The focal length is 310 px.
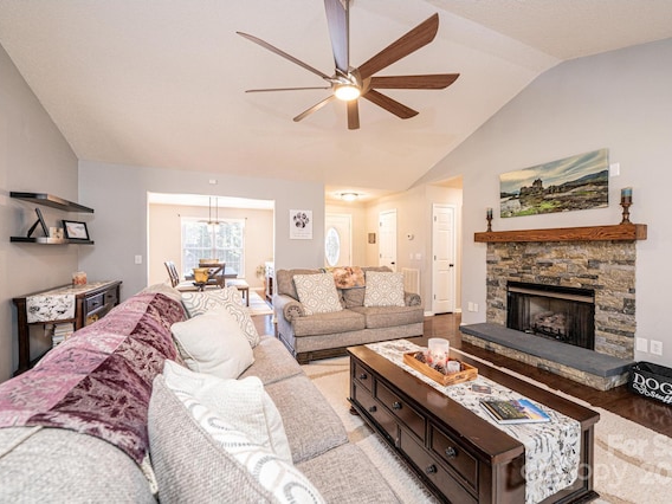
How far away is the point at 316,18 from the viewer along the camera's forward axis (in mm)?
2673

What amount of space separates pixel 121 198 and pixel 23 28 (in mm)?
2191

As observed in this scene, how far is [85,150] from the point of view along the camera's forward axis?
13.9 feet

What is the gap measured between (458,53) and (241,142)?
2.92 m

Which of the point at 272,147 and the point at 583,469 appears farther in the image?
the point at 272,147

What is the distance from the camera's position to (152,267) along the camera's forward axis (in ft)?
26.7

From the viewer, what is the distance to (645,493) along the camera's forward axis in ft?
4.90

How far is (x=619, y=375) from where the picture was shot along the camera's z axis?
2620 mm

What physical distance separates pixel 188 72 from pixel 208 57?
32cm

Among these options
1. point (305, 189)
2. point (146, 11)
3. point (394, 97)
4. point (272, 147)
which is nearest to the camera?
point (146, 11)

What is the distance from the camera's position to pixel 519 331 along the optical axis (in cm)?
368

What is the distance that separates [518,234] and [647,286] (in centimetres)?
131

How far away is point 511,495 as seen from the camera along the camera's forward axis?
1.22 metres

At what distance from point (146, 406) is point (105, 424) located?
20cm

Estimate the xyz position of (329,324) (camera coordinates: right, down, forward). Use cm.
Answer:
(-6, 80, 337)

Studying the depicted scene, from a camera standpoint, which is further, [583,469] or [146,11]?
[146,11]

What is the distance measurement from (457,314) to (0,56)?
6.76 m

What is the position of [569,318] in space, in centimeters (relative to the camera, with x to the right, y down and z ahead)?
(273, 78, 341)

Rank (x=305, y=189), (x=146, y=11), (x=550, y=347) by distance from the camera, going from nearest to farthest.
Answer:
(x=146, y=11) < (x=550, y=347) < (x=305, y=189)

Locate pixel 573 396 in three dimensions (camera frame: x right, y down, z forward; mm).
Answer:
(1989, 1211, 2451)

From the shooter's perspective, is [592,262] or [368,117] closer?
[592,262]

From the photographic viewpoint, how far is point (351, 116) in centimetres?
279

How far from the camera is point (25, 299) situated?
9.77ft
